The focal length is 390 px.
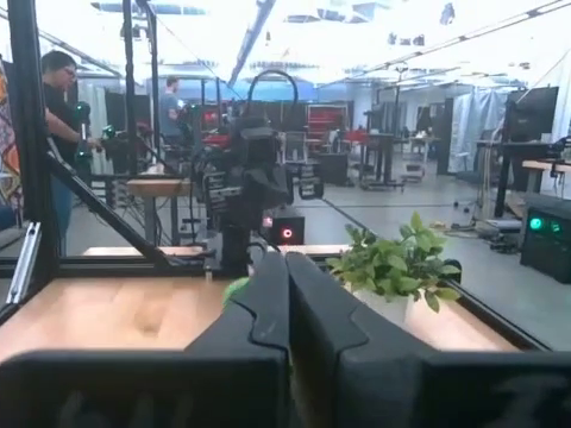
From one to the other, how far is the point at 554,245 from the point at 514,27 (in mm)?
2456

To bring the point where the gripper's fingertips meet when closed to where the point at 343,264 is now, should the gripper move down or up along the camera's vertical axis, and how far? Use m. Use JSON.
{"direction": "down", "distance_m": 0.051}

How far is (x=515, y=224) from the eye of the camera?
4.024 meters

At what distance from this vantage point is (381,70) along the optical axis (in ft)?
15.362

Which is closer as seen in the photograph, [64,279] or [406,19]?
[64,279]

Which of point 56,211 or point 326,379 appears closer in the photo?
point 326,379

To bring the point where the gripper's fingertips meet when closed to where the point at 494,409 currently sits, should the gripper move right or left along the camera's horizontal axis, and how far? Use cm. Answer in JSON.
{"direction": "right", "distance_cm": 1.9}

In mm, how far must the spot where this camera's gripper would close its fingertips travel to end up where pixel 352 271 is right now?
417

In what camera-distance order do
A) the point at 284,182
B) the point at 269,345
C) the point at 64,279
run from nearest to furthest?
the point at 269,345
the point at 284,182
the point at 64,279

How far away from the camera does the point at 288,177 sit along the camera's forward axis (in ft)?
1.860

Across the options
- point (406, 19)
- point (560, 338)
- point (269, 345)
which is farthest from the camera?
point (406, 19)

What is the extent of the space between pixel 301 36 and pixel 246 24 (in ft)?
2.108

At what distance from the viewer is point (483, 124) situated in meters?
4.555

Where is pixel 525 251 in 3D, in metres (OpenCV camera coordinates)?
(2.082, 0.327, 3.562)

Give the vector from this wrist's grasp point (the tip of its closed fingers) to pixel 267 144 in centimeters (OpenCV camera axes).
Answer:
(-2.9, -12.2, 46.9)

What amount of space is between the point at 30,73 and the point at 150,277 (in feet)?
1.355

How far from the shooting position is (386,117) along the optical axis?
4796 millimetres

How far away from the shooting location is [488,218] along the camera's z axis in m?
4.296

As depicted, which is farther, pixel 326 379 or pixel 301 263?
pixel 301 263

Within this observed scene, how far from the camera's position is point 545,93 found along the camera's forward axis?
3.851m

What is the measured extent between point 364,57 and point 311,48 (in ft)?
2.126

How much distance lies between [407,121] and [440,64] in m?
0.742

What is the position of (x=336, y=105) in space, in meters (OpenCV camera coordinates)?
(0.589, -1.293, 4.655)

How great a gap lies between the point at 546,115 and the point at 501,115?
56.1 cm

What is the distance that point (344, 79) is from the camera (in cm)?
462.1

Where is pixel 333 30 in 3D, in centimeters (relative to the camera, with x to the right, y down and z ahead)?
(54.5, -211.3, 448.5)

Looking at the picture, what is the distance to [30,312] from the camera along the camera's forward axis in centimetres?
56.2
